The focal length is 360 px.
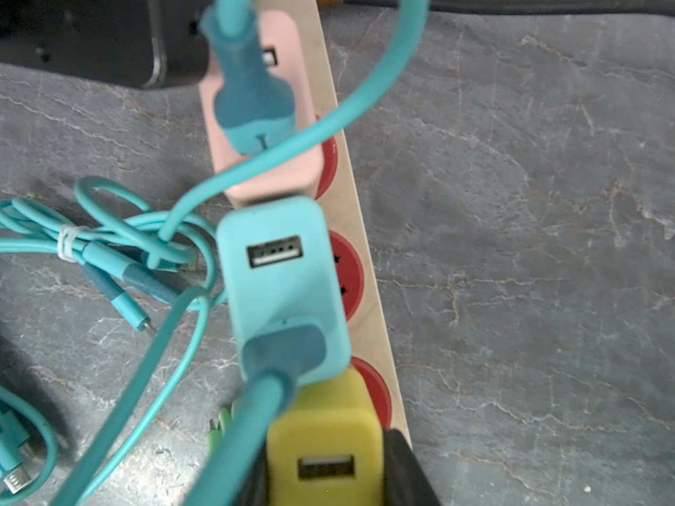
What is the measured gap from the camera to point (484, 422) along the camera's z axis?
165 millimetres

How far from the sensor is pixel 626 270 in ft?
0.574

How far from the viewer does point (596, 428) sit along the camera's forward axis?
0.170 m

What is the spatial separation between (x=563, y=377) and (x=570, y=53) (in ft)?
0.477

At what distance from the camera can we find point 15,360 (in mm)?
150

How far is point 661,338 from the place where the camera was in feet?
0.572

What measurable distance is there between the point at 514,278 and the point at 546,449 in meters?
0.072

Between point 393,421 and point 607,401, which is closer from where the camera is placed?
point 393,421

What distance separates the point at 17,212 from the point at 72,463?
0.331ft

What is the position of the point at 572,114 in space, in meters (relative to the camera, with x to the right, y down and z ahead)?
(0.114, -0.063, 0.177)

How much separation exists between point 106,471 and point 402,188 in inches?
6.68

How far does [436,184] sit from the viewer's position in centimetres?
16.9

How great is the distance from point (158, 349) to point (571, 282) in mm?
189

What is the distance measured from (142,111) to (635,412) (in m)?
0.260

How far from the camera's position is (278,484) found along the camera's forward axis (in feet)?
0.240

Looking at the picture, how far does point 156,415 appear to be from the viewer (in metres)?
0.152

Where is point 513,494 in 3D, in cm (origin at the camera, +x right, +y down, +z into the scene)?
(7.8, 10.0, 16.5)

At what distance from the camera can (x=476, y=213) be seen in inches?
6.70

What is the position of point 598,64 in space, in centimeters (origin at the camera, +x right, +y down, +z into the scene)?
(12.8, -8.7, 17.9)

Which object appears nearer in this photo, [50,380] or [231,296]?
[231,296]

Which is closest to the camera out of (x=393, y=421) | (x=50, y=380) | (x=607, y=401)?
(x=393, y=421)

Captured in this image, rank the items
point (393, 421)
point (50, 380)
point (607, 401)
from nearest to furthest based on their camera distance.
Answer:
1. point (393, 421)
2. point (50, 380)
3. point (607, 401)

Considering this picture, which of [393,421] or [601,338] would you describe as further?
[601,338]
